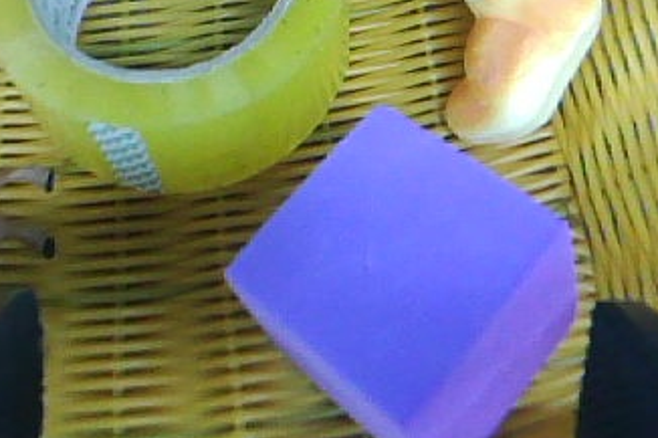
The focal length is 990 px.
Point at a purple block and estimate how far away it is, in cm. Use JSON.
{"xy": [410, 277], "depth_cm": 23.0}
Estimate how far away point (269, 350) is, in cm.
28.8
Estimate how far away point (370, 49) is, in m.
0.334
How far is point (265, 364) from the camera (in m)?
0.287
